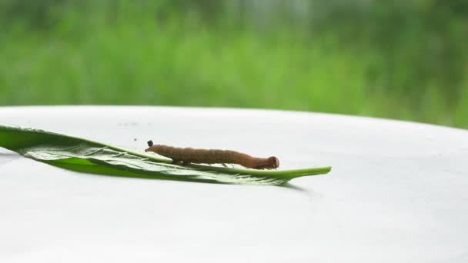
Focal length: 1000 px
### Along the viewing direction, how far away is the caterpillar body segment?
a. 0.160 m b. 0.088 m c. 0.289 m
c. 0.289 m

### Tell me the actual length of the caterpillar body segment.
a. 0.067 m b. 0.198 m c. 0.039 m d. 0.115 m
c. 0.039 m

